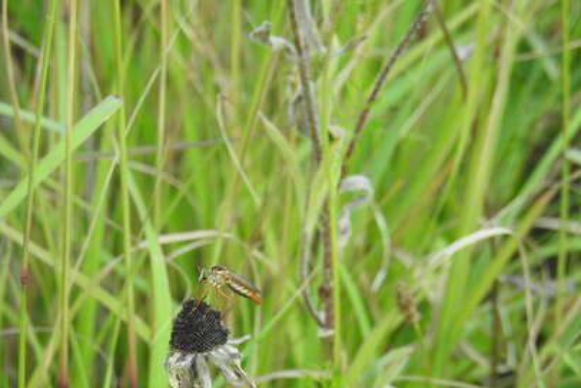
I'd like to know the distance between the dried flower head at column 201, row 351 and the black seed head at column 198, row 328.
0.6 centimetres.
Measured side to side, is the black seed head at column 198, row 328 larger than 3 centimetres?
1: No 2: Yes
1
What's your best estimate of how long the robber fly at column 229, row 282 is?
1.5 centimetres.
